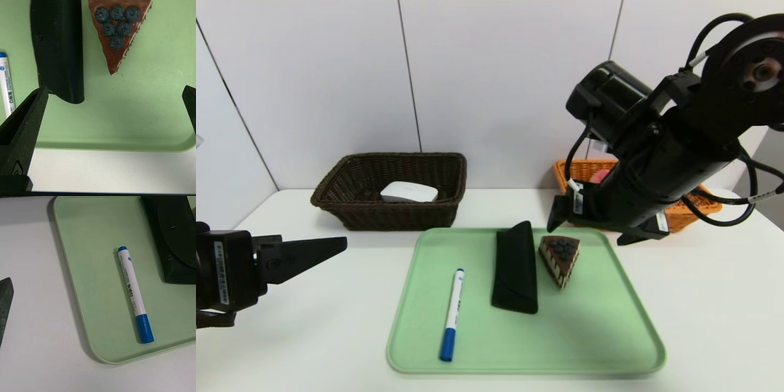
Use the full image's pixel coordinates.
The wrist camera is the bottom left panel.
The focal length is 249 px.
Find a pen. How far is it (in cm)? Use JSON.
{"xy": [133, 292], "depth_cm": 34.6}
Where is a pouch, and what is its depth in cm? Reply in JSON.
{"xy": [177, 235], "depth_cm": 37.8}
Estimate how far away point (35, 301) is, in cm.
32.5
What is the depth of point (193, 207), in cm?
45.9
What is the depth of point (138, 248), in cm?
39.3
